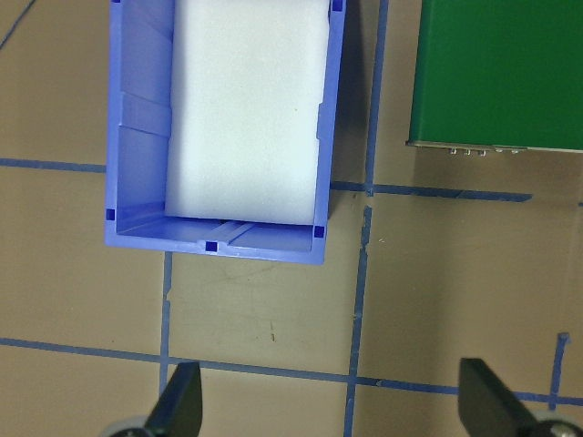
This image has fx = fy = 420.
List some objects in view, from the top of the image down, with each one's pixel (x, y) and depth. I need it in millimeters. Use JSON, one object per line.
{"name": "blue plastic bin", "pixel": [141, 31], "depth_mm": 403}
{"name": "green box", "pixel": [490, 74], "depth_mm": 404}
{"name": "white foam sheet", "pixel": [248, 76], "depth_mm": 465}

